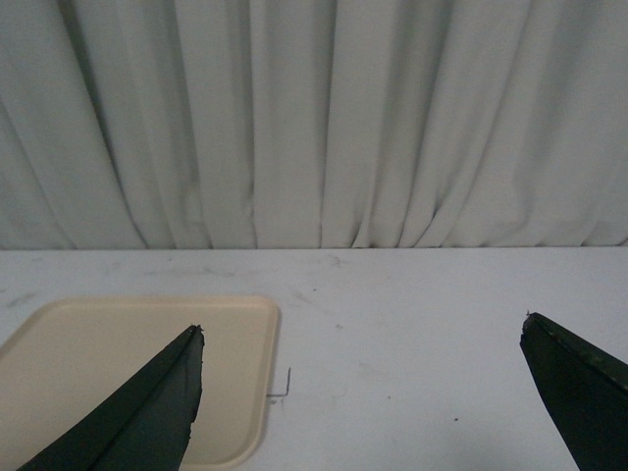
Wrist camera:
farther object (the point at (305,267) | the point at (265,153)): the point at (305,267)
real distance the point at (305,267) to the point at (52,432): 34.6 cm
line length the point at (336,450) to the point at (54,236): 52.6 cm
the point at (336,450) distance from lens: 34.0 cm
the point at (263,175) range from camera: 51.2 cm
